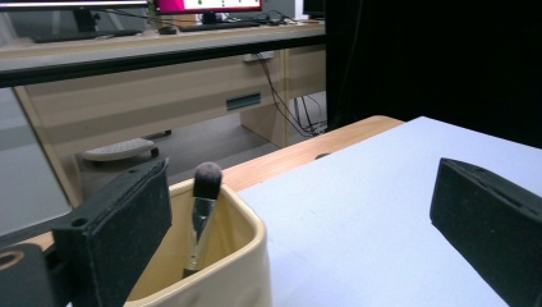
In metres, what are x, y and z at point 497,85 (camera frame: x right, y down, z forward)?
(0.808, -0.242, 0.982)

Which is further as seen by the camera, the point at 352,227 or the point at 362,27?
the point at 362,27

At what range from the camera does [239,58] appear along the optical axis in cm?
142.2

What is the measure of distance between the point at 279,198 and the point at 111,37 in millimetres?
1287

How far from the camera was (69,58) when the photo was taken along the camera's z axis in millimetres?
1008

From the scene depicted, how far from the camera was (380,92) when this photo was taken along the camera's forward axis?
5.133 feet

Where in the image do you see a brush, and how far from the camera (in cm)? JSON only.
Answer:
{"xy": [203, 214], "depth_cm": 17.7}

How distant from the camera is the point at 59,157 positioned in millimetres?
1162

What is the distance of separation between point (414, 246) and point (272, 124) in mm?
1654

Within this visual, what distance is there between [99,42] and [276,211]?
1151 millimetres

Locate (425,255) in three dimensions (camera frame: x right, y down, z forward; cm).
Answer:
(14.5, 9.7, 26.1)

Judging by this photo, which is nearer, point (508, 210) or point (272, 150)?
point (508, 210)

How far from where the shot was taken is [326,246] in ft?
0.906

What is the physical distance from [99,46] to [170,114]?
1.334ft

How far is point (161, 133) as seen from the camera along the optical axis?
7.085 feet

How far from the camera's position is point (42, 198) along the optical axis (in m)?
1.154

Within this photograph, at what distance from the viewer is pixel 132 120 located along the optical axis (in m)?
1.267

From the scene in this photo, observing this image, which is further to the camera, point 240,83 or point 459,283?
point 240,83
